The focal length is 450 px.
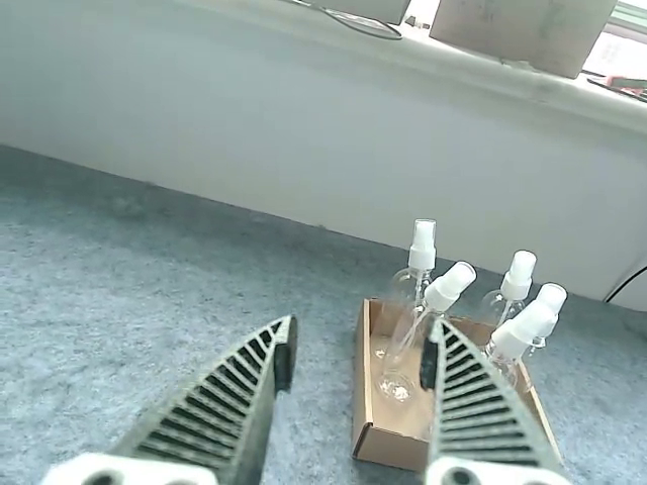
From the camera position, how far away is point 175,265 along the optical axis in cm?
49.8

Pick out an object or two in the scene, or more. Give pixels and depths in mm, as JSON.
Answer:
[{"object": "bottles", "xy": [401, 349], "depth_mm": 425}, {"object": "pale wall", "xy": [253, 120], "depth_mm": 582}, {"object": "box", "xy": [385, 450], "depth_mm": 339}]

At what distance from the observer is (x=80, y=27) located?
0.548 m

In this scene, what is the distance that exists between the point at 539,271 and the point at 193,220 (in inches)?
18.78

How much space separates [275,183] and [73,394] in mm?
360

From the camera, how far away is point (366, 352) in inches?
15.39

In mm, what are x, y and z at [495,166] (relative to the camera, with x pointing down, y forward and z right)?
(-97, 576, 203)

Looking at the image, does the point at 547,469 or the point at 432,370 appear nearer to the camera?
the point at 547,469

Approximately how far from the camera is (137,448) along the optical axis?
0.263 feet

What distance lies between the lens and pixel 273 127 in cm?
58.4

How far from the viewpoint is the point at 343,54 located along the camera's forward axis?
20.72 inches

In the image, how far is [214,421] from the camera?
88 millimetres

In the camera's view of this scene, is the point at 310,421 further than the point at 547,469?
Yes

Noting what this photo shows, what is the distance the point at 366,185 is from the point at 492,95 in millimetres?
187

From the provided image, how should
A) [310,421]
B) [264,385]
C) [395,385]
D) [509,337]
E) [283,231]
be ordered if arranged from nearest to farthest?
[264,385], [509,337], [310,421], [395,385], [283,231]

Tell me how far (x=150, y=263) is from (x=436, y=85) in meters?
0.380

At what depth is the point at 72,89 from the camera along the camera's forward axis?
58.9 centimetres

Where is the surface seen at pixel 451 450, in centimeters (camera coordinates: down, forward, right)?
(3.7, 8.2, 2.1)
